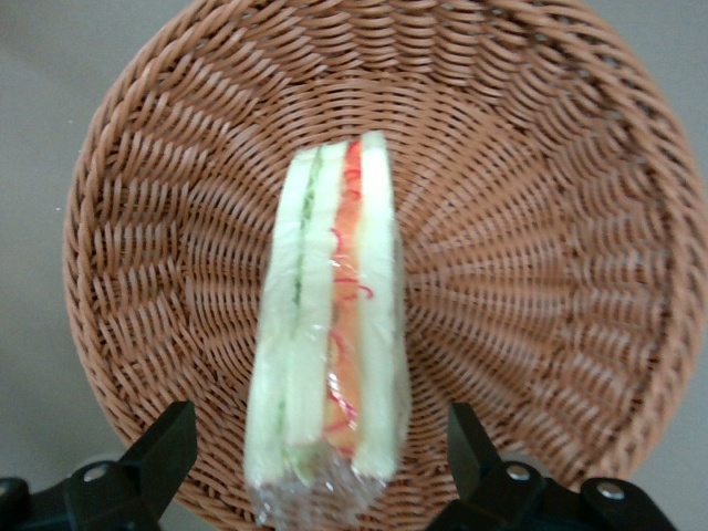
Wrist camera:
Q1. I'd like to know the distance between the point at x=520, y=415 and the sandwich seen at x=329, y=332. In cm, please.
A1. ~14.5 centimetres.

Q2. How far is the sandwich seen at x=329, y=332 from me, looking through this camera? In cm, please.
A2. ~14.6 centimetres.

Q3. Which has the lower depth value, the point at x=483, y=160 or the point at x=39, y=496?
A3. The point at x=39, y=496.

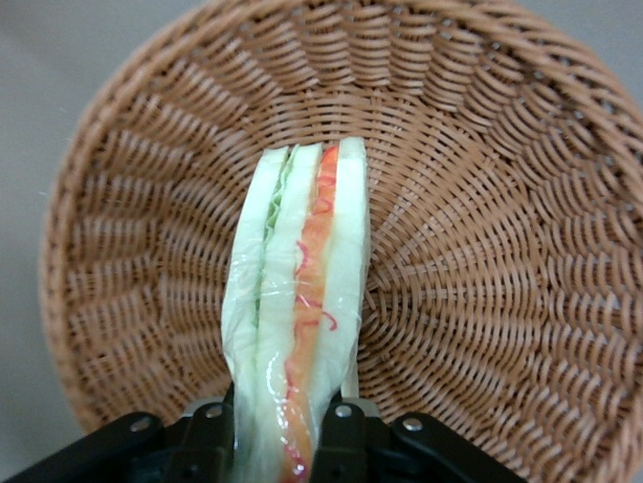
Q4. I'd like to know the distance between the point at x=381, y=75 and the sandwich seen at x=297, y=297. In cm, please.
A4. ~12.3 centimetres.

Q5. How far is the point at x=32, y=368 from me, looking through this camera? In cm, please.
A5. ~26.9 centimetres.

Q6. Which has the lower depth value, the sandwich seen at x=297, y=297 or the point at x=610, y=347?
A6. The sandwich seen at x=297, y=297.

